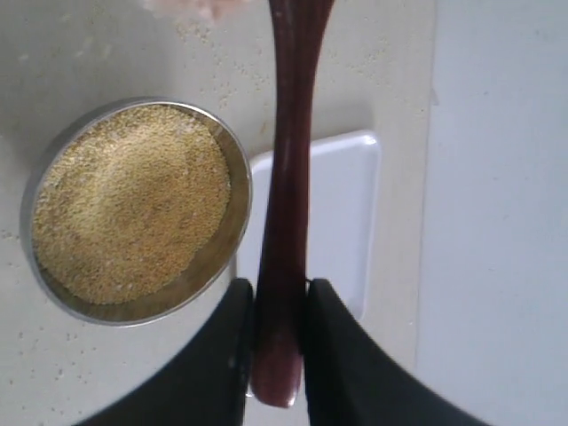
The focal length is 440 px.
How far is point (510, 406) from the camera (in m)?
0.61
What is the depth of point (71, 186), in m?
0.24
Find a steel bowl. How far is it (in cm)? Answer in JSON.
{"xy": [211, 259], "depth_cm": 31.1}
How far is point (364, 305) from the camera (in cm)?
55.8
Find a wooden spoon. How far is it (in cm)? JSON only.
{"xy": [298, 19], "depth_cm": 10.7}
